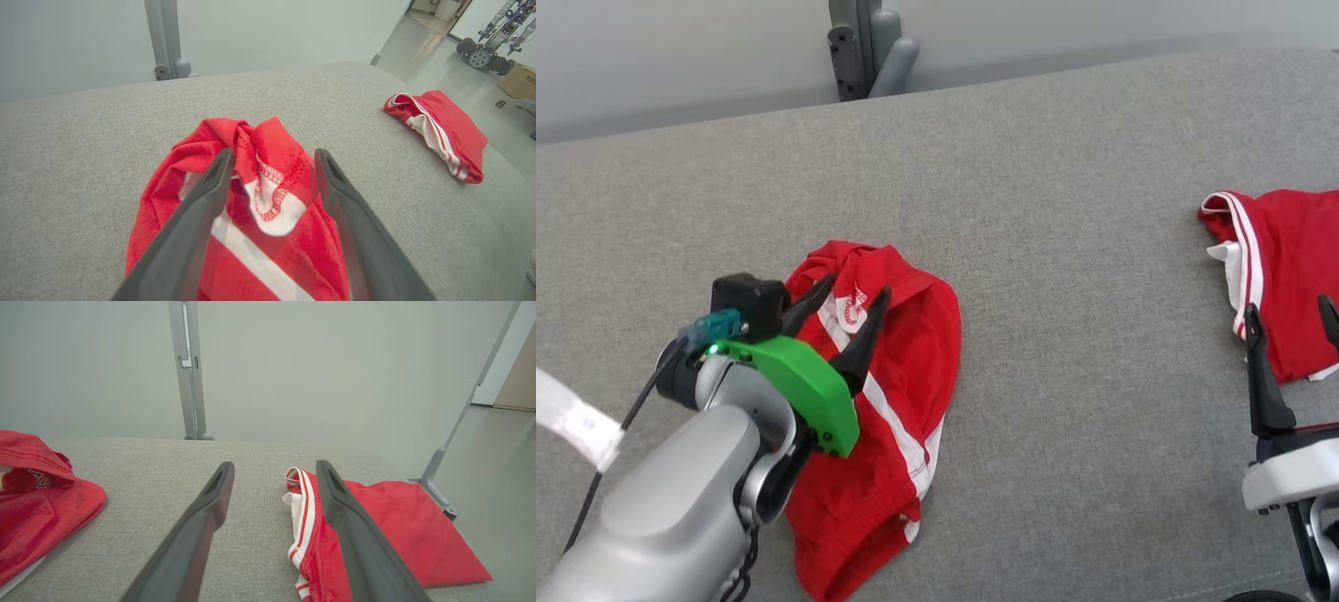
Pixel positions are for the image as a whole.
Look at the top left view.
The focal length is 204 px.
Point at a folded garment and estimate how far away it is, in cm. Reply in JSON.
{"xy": [439, 129], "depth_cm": 30.0}
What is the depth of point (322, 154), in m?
0.10
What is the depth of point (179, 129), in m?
0.23
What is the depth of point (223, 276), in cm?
10.7
